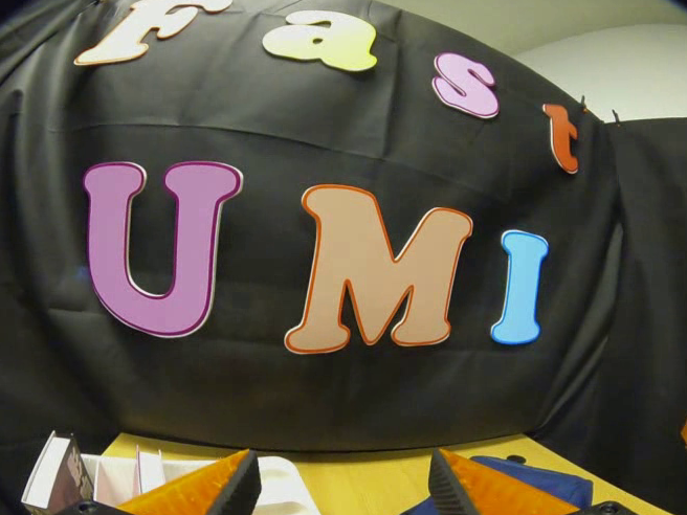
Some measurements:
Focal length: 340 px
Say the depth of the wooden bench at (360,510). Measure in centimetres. 43.5 centimetres.
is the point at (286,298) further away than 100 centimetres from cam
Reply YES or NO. NO.
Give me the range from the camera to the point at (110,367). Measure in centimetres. 47.7 centimetres.
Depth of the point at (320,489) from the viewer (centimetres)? 48.9 centimetres.
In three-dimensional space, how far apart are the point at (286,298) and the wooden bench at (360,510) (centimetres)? 45.7 centimetres.
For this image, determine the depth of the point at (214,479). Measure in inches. 3.7 inches.
